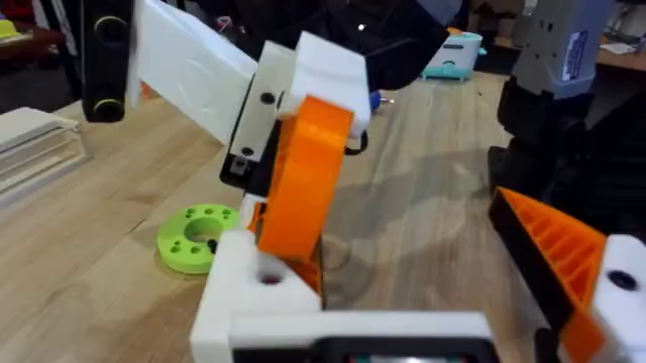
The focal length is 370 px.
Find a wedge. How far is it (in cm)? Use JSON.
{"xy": [304, 182], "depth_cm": 11.8}
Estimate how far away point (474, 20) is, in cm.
197.2
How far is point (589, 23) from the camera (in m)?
0.352
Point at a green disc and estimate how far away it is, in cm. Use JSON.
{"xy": [197, 237], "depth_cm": 39.3}
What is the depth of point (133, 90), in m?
0.263
